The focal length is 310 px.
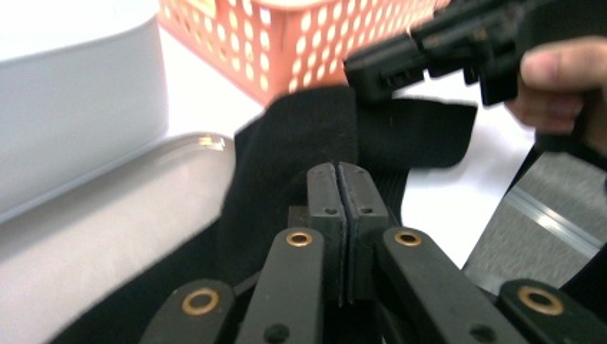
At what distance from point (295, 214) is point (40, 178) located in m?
0.138

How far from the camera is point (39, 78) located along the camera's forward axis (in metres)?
0.120

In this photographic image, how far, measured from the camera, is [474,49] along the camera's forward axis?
14.2cm

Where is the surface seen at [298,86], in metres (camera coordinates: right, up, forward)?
(-0.004, 0.061, 0.223)

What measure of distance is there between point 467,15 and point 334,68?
9.8cm

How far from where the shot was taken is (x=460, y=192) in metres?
0.209

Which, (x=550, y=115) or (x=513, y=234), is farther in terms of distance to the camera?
(x=513, y=234)

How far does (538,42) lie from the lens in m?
0.133

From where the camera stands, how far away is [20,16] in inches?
8.80

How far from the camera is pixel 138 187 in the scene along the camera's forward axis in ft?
0.562

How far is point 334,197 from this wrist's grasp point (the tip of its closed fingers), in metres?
0.025

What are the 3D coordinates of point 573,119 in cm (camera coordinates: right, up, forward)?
(15.8, 3.1, 18.1)

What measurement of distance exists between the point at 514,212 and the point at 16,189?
1309 millimetres

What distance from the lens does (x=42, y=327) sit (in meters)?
0.124

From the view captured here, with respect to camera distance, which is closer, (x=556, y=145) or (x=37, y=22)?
(x=556, y=145)

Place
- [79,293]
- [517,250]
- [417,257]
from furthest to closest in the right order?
[517,250] > [79,293] > [417,257]

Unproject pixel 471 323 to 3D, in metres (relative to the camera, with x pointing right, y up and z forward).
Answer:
(0.026, -0.023, 0.048)

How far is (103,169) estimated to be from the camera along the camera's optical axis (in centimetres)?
17.2

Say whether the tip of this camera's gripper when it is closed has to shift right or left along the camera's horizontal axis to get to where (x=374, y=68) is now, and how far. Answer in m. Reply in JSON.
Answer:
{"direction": "right", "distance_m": 0.029}

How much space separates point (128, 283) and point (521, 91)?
8.67 inches

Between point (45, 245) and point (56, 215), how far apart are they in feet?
0.052

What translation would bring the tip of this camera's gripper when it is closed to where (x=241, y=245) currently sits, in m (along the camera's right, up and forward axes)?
(-0.037, -0.025, 0.024)

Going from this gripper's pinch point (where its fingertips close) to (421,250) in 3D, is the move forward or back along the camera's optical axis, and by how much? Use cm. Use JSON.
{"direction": "back", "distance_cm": 4.7}

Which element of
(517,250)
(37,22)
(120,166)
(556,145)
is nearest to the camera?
(120,166)

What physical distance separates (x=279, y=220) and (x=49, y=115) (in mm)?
109

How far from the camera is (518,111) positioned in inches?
7.50

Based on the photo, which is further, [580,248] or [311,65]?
[580,248]
